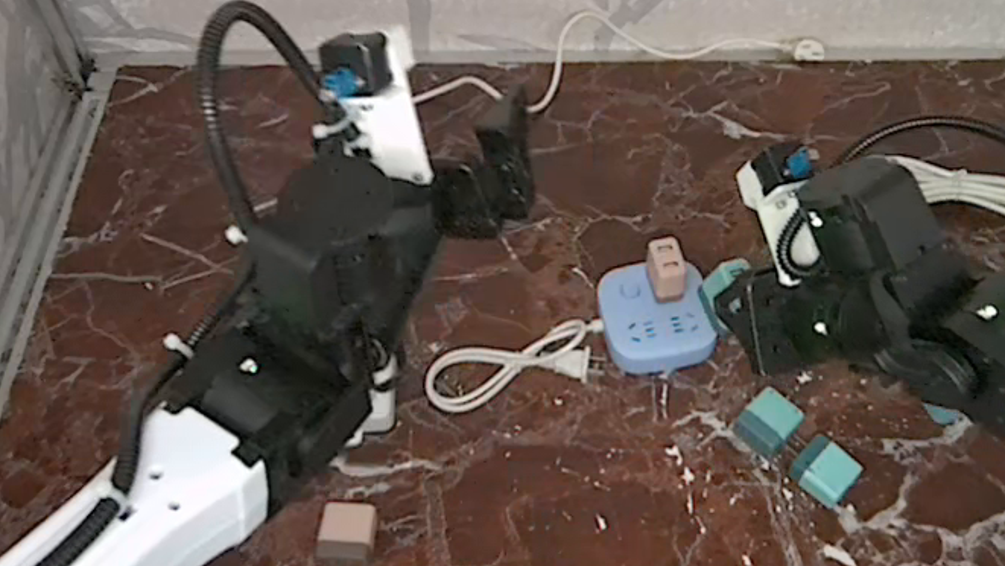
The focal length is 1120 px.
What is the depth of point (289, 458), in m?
0.554
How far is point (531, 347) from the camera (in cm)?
100.9
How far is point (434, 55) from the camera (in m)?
1.283
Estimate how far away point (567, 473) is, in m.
0.944
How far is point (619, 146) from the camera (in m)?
1.179
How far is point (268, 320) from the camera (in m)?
0.584
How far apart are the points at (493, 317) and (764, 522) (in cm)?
30.3
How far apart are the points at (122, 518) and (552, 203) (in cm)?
67.3
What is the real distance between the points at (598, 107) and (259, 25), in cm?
67.2
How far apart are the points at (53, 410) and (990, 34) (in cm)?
105.0
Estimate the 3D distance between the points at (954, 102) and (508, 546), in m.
0.673
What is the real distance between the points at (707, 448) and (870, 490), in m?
0.137
